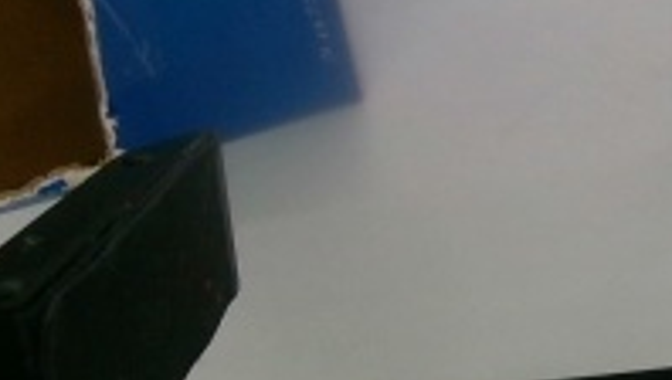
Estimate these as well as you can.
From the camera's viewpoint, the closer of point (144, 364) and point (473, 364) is point (144, 364).
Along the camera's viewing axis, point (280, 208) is 361 mm out.
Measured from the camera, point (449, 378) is 351 mm away.
